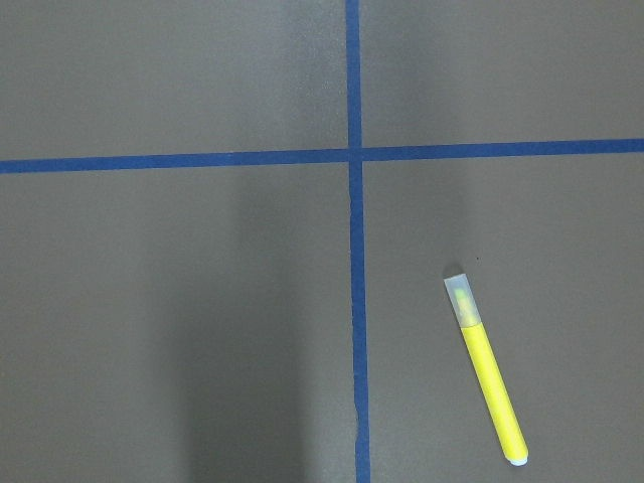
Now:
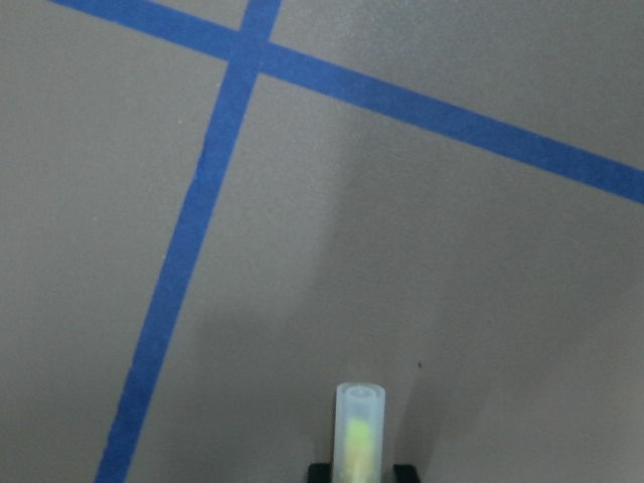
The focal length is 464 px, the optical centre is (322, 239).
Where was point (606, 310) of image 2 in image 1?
[550, 205]
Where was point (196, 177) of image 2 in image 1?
[350, 214]
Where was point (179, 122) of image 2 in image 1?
[335, 193]
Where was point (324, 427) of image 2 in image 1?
[446, 304]
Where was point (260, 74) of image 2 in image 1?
[361, 162]
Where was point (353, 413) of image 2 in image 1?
[454, 286]
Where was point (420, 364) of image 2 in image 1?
[478, 260]
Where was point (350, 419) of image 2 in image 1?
[454, 289]
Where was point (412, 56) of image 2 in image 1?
[422, 131]
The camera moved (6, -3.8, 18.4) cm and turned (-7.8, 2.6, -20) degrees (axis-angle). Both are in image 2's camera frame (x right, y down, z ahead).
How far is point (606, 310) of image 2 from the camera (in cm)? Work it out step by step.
Same point in image 1: (550, 205)
Lens distortion: small
Corrected for the turn = (550, 205) rotated by (7.8, -2.6, 20) degrees = (535, 219)
Disparity in y = 219 − 310 = -91 px
Pixels from centre = 219 − 239 = -20 px
Depth = (focal length × move down − pixels from centre × move ahead) ÷ disparity = (464 × (-3.8) − (-20) × 18.4) ÷ (-91) = (-1763.2 − (-368)) ÷ (-91) = -1395.2 ÷ (-91) = 15.3 cm
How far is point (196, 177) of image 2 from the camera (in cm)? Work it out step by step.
Same point in image 1: (350, 214)
Lens distortion: small
Corrected for the turn = (350, 214) rotated by (7.8, -2.6, 20) degrees = (348, 159)
Disparity in x = 348 − 196 = 152 px
Pixels from centre = 348 − 322 = 26 px
Depth = (focal length × move right − pixels from centre × move ahead) ÷ disparity = (464 × 6 − 26 × 18.4) ÷ 152 = (2784 − 478.4) ÷ 152 = 2305.6 ÷ 152 = 15.2 cm
